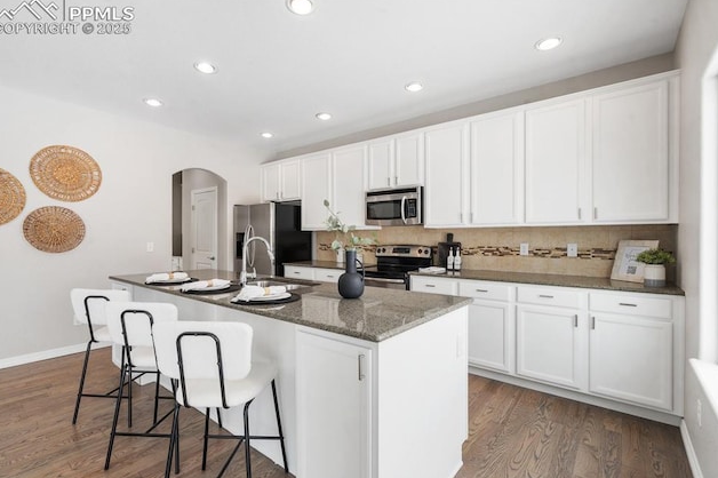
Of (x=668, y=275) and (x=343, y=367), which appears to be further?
(x=668, y=275)

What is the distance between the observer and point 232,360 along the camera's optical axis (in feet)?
4.89

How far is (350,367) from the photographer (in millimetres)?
1413

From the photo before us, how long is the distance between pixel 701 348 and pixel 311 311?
2.02 m

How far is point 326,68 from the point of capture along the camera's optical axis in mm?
2922

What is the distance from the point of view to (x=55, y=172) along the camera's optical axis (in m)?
3.62

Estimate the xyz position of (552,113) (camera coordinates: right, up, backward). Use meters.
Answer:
(1.59, 1.03, -2.94)

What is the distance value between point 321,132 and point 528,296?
3309 mm

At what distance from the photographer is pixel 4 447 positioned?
211cm

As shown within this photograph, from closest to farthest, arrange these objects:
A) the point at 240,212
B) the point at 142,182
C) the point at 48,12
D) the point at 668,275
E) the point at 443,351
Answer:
the point at 443,351, the point at 48,12, the point at 668,275, the point at 142,182, the point at 240,212

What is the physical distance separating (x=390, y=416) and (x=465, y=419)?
2.68 ft

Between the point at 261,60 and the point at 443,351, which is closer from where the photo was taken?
the point at 443,351

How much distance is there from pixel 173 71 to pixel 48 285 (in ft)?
8.39

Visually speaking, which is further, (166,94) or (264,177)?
(264,177)

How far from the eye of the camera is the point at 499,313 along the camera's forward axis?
2.98 metres

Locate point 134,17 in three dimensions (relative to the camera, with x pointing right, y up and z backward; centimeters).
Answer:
(-142, 140, -225)

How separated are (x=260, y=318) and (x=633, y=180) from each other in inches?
108

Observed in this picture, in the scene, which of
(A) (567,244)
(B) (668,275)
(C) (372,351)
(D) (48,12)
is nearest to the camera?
(C) (372,351)

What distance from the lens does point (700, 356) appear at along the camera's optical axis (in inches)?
73.8

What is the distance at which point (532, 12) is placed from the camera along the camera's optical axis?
2194 millimetres

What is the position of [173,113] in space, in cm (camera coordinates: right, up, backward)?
(-208, 140, -397)

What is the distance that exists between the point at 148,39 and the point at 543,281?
11.1 ft

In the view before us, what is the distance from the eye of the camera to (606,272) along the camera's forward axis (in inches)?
118
